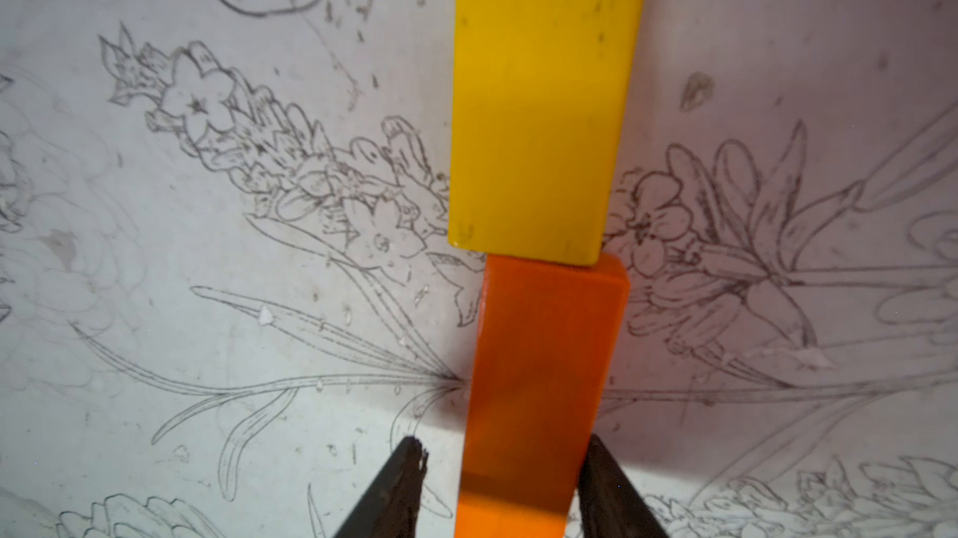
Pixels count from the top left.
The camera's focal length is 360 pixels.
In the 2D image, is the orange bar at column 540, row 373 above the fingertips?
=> Yes
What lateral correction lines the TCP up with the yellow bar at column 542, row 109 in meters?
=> Right: 0.007 metres
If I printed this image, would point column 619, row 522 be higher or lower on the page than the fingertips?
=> Lower
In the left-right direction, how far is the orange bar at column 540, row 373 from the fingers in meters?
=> Right: 0.008 metres
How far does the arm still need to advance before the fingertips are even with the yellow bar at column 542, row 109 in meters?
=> 0.006 metres
